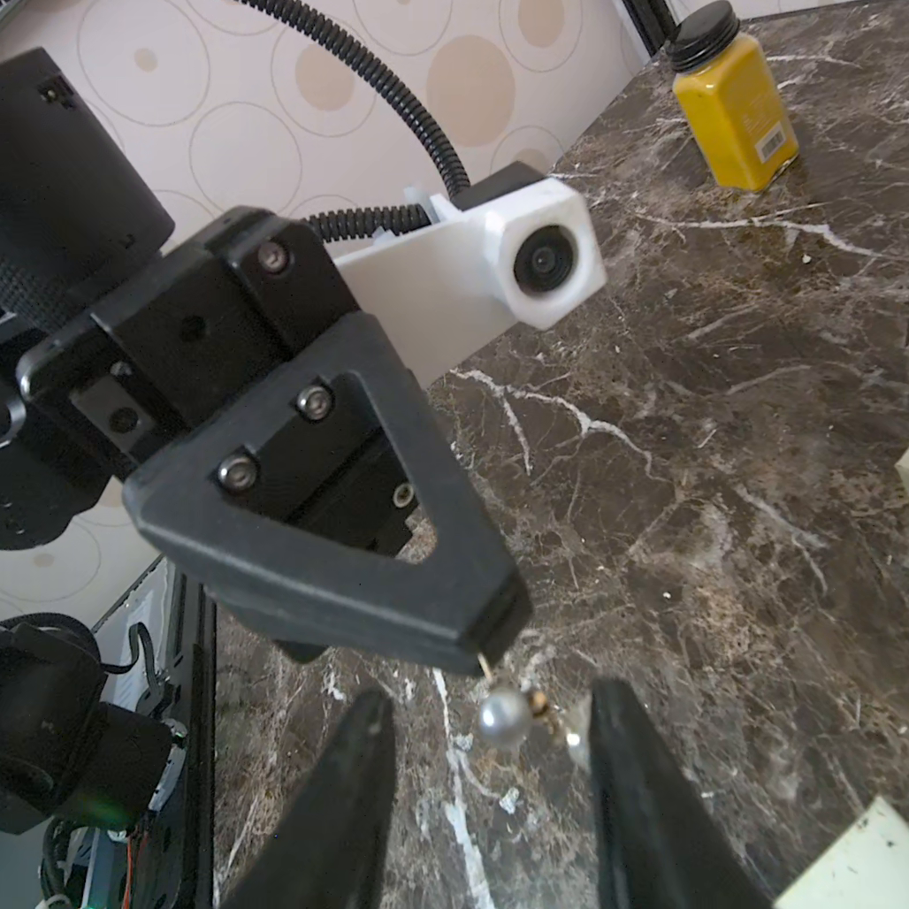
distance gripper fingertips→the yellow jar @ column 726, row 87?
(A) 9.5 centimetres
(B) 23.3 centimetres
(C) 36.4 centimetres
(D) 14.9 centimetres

(C) 36.4 centimetres

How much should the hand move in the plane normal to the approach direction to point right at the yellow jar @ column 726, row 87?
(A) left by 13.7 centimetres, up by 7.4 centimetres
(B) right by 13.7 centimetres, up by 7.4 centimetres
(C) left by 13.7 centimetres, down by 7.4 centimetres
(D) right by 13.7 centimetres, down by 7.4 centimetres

(B) right by 13.7 centimetres, up by 7.4 centimetres

